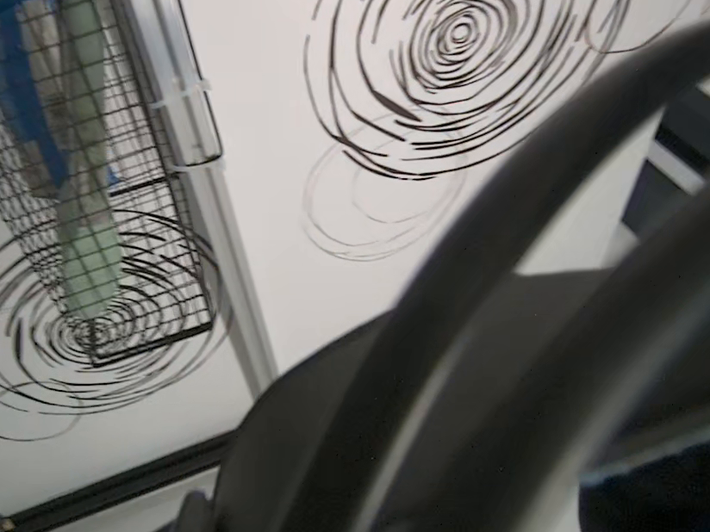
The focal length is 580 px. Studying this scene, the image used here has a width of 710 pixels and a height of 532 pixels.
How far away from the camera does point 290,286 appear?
2.300ft

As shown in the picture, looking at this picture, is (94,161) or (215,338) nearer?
(94,161)

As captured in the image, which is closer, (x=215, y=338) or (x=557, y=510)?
(x=557, y=510)

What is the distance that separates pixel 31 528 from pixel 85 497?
0.086 meters

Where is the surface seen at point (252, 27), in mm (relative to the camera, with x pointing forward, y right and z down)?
(446, -84, -182)

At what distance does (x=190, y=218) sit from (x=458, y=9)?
310 millimetres

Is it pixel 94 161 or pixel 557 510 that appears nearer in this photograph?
pixel 557 510

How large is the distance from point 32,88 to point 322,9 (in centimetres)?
25.9

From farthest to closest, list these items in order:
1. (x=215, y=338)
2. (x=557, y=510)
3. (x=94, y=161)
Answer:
(x=215, y=338) > (x=94, y=161) > (x=557, y=510)

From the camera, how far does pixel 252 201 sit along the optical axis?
22.76 inches

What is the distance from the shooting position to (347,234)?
26.56 inches

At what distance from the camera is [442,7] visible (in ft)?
1.672

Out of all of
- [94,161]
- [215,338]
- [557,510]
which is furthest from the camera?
[215,338]

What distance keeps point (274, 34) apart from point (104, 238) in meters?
0.243

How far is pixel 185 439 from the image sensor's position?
0.853 metres

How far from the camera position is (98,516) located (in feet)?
2.749

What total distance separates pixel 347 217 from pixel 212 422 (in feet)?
1.263

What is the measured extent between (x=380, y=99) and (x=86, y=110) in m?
0.356

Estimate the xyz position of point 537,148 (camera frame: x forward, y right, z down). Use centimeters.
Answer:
(7.4, 2.1, -1.4)

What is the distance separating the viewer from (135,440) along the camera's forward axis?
803mm

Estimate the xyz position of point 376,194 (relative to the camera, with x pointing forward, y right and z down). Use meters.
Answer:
(0.647, 0.018, -0.075)

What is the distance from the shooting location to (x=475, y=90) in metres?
0.594

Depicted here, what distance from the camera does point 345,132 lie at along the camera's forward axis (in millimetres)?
565
